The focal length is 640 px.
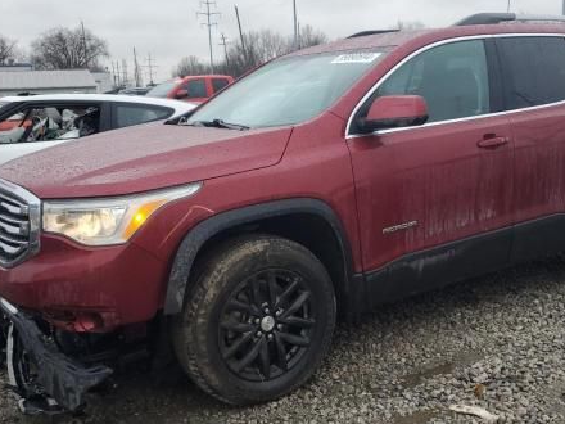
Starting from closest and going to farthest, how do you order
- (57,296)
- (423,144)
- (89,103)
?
(57,296), (423,144), (89,103)

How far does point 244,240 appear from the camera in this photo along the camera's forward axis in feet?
10.3

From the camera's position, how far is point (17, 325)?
9.85 feet

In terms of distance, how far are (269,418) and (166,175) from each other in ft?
4.22

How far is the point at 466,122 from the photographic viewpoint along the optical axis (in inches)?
151

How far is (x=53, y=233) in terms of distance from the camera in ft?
9.32

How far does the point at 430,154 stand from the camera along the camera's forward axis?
361 centimetres

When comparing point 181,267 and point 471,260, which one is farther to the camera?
point 471,260

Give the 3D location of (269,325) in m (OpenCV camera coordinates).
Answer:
(-0.07, 0.57, 3.19)

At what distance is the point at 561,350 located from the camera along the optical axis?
12.3ft

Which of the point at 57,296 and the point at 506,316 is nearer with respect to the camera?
the point at 57,296

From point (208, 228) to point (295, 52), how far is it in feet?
7.05

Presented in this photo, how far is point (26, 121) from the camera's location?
21.3 ft

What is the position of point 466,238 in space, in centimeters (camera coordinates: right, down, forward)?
(111, 16, 384)

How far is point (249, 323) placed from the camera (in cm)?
315

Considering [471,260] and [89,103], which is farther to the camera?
[89,103]

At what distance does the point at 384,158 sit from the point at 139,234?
4.54 feet

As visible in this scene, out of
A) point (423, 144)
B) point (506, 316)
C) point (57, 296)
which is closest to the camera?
point (57, 296)

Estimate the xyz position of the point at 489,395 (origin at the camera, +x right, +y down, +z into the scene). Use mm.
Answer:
(1078, 951, 3261)

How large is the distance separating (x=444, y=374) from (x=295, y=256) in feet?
3.71

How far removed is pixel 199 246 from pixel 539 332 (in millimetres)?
2381

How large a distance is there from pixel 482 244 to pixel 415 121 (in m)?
1.04

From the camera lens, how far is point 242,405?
10.5 feet
